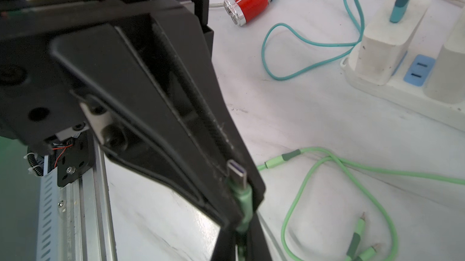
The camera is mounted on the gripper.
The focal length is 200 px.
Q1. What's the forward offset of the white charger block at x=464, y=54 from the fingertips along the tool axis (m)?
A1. 0.079

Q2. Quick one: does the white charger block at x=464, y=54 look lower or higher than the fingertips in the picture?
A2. higher

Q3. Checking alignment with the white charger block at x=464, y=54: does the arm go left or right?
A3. right

